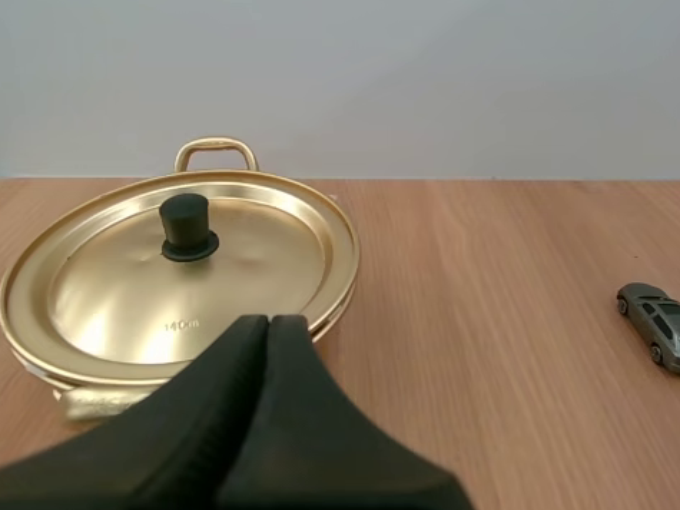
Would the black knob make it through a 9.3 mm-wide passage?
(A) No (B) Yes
A

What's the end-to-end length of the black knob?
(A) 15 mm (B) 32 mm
B

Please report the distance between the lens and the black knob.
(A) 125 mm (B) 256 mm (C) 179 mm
B

